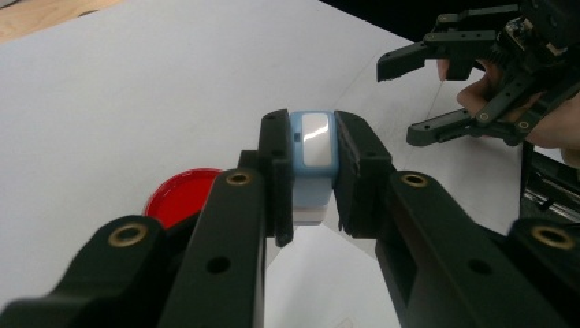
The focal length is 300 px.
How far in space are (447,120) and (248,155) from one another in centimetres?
16.1

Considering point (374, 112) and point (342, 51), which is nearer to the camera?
point (374, 112)

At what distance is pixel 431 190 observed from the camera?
0.075m

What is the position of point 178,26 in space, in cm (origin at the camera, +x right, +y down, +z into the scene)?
(-13.4, -16.5, 35.4)

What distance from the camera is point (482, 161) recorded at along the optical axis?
0.997ft

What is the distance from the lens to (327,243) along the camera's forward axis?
0.220 m

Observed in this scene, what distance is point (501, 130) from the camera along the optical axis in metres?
0.197

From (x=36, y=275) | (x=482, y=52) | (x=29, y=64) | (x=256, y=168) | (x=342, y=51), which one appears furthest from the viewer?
(x=342, y=51)

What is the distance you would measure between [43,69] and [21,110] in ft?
0.179

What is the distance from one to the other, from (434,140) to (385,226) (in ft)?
0.486

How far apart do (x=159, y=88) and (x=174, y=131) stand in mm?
60

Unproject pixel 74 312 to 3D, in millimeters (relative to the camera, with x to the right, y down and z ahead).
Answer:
(-30, 20, 41)

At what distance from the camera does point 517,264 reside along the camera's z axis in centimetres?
6.2

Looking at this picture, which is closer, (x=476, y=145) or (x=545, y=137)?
(x=545, y=137)

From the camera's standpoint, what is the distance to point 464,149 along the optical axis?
1.020ft

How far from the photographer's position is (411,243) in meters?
0.066

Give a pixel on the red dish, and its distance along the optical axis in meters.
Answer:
(183, 197), 0.208 meters

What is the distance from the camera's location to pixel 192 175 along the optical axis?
217 mm
